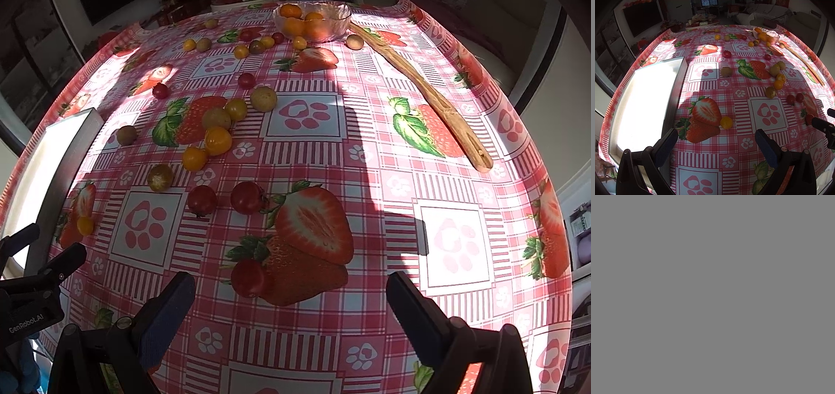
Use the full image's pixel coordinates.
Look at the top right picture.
The yellow tomato seen at 726,122 has a width of 20 mm.
The tablecloth seen at 745,157 sits 116 mm from the camera.
